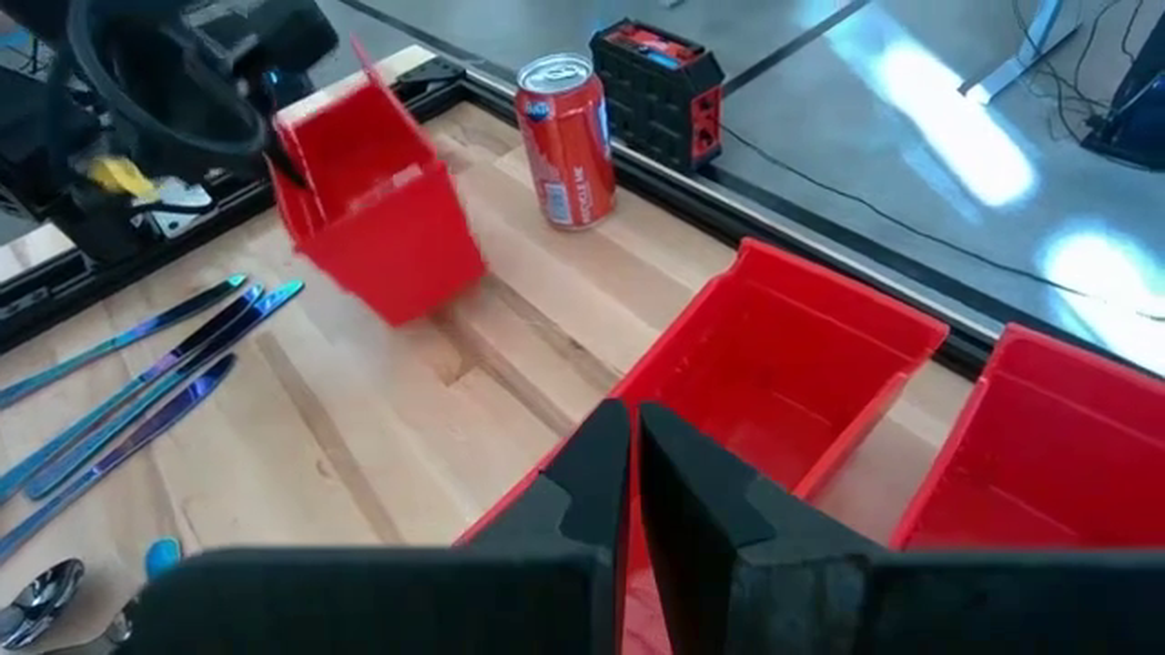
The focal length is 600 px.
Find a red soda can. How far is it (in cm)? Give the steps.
Position in the image: (559, 100)
Endpoints: (553, 55), (578, 227)
Size in pixels = sqrt((578 - 553)**2 + (227 - 55)**2) = 174 px
Real size ~ 12.9 cm
Distance from the camera = focal length * real size / size in pixels = 600 * 12.9 / 174 = 44.5 cm
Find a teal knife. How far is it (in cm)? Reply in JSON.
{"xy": [201, 302], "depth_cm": 50.0}
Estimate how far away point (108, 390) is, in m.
0.45
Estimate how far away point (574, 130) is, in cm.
42.2
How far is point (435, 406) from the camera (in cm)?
39.8
